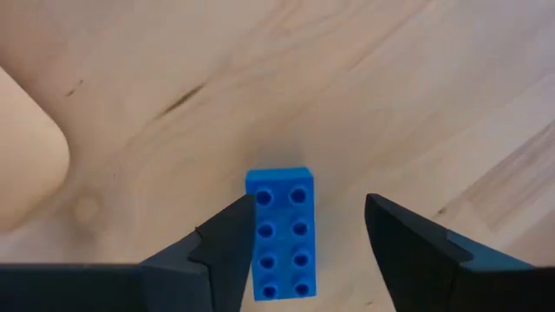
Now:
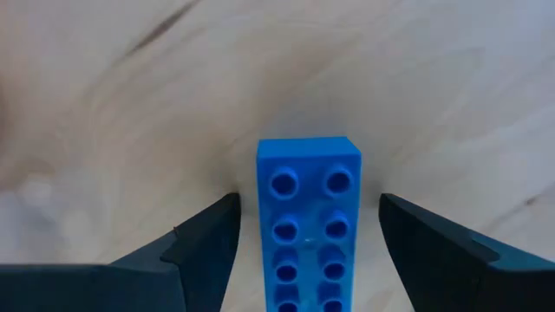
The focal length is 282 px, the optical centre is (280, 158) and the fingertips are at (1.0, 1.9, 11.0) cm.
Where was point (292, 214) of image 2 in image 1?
[269, 218]
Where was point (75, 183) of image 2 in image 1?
[115, 204]
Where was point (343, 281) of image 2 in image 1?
[307, 267]
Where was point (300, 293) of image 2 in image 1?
[277, 278]
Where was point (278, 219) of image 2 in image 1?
[261, 222]
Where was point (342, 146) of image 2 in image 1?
[298, 171]
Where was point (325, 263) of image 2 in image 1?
[294, 254]
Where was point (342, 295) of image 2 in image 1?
[307, 280]
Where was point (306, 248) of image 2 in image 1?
[280, 243]
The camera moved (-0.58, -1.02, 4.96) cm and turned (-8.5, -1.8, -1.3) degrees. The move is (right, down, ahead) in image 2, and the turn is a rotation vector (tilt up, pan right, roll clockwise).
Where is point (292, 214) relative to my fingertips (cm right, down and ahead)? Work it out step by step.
In image 1: (269, 218)
Lens distortion: small
Without the rotation = (269, 218) rotated by (8.5, 1.8, 1.3) degrees = (277, 175)
Shift in y = 175 - 214 = -39 px
Pixels from centre = 175 - 158 = 17 px
Depth = (focal length * move down - pixels from centre * move ahead) / shift = (282 * (-1.02) - 17 * 4.96) / (-39) = (-287.64 - 84.32) / (-39) = -371.96 / (-39) = 9.5 cm
Right of the camera = (x - centre x) * depth / focal length = (292 - 280) * 9.5 / 282 = 0.4 cm
Down from the camera = (y - centre y) * depth / focal length = (214 - 158) * 9.5 / 282 = 1.9 cm
Offset = (right, down, depth) - fingertips = (0.4, 1.9, 9.5) - (1.0, 1.9, 11.0) = (-0.6, 0.0, -1.5) cm
Is that point where the fingertips would close? yes
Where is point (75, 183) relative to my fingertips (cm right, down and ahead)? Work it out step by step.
In image 1: (115, 204)
Lens distortion: small
Without the rotation = (115, 204) rotated by (8.5, 1.8, 1.3) degrees = (128, 158)
Shift in x = 128 - 75 = 53 px
Pixels from centre = 128 - 280 = -152 px
Depth = (focal length * move right - pixels from centre * move ahead) / shift = (282 * (-0.58) - (-152) * 4.96) / 53 = (-163.56 - (-753.92)) / 53 = 590.36 / 53 = 11.1 cm
Right of the camera = (x - centre x) * depth / focal length = (75 - 280) * 11.1 / 282 = -8.1 cm
Down from the camera = (y - centre y) * depth / focal length = (183 - 158) * 11.1 / 282 = 1.0 cm
Offset = (right, down, depth) - fingertips = (-8.1, 1.0, 11.1) - (1.0, 1.9, 11.0) = (-9.1, -0.9, 0.1) cm
Is that point where the fingertips would close? no
